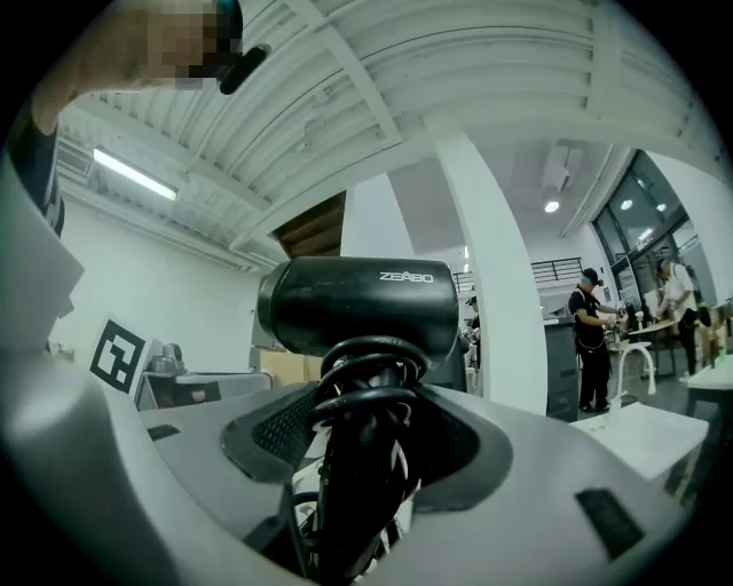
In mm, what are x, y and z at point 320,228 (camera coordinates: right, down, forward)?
(-572, -826, 1993)

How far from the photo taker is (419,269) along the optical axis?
105 millimetres

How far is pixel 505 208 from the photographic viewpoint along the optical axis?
0.57m

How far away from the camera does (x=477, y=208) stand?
2.073 ft

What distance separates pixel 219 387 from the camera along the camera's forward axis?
12.3cm

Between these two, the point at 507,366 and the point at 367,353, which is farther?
the point at 507,366

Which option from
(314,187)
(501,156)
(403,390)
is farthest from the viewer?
(501,156)

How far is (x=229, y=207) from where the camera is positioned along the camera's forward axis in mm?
1711

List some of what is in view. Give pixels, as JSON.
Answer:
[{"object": "black cord", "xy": [370, 382]}]

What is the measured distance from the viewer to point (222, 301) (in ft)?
8.07

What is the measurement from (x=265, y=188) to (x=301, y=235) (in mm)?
725

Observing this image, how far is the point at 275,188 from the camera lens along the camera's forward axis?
159.0 cm

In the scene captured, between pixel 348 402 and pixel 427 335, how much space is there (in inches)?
2.24

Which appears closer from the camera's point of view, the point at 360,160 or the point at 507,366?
the point at 507,366

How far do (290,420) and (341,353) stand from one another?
0.04 metres

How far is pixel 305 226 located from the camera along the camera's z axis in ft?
6.37

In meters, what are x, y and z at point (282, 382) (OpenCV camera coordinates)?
(-0.522, 0.540, 0.937)

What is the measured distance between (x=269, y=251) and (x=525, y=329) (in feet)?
9.82
